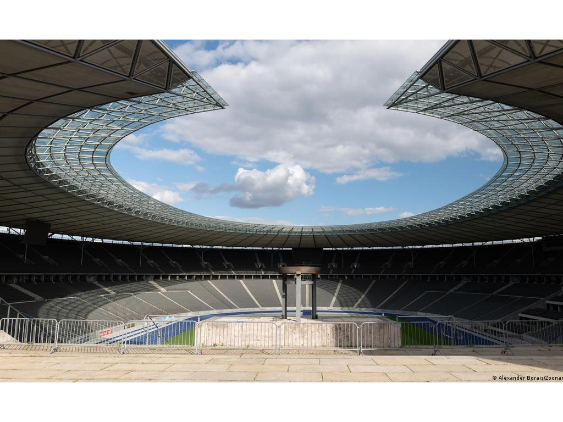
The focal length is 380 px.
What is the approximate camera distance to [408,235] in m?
58.4

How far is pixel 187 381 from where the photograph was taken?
9438mm

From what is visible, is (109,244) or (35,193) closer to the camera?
(35,193)

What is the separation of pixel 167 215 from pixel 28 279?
19429mm

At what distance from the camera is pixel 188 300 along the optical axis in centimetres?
5753

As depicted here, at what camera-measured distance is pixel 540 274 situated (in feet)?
163

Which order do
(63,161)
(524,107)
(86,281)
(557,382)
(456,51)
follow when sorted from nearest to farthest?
1. (557,382)
2. (456,51)
3. (524,107)
4. (63,161)
5. (86,281)

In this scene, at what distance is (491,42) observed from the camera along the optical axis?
11727 millimetres

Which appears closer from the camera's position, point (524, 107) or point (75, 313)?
point (524, 107)

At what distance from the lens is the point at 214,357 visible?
1254 cm

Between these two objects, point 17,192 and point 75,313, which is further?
point 75,313

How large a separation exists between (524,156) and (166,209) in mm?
33644

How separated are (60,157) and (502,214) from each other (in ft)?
135

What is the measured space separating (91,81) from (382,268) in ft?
211

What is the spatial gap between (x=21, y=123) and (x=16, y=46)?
8986 mm

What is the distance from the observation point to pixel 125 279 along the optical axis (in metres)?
60.8

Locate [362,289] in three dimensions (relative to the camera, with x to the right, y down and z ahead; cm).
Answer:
(1412, 1383, 6644)

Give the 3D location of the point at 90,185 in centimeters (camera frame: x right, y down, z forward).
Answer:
(-1631, -219, 3244)

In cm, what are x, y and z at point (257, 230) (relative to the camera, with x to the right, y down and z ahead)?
(-378, 301, 5847)

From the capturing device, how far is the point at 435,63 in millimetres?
13867

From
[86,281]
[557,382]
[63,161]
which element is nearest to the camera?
[557,382]

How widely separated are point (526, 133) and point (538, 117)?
3.15 m

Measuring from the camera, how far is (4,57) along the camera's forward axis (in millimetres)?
11828
